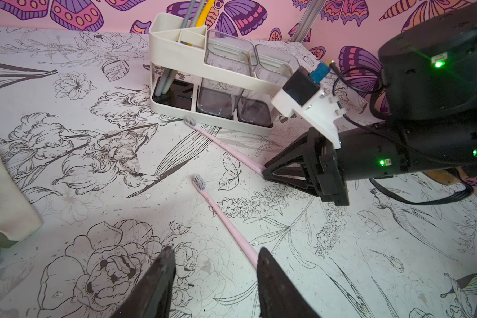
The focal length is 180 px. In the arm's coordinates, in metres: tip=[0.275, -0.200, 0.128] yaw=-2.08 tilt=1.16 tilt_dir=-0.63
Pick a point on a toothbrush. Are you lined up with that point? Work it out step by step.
Toothbrush: pixel (197, 181)
Spot straight below the gripper: (187, 281)
Gap right in the picture ≈ 0.001 m
Gap up in the picture ≈ 0.101 m
Picture right, in the arm's axes = (cos(yaw), sin(yaw)) = (cos(-2.08), sin(-2.08)) = (-0.487, -0.873)
Picture up, in the arm's axes = (-sin(yaw), cos(yaw)) = (0.873, -0.487)
Move = gap right * picture right + gap up * picture up = 0.001 * (-0.487, -0.873) + 0.101 * (0.873, -0.487) = (0.088, -0.050) m
Goal = tip + move = (0.275, -0.200) + (0.088, -0.050) = (0.363, -0.250) m
Length of the move = sqrt(0.088^2 + (-0.050)^2) = 0.101 m
Lined up (within 0.02 m)? 0.101 >= 0.02, so no
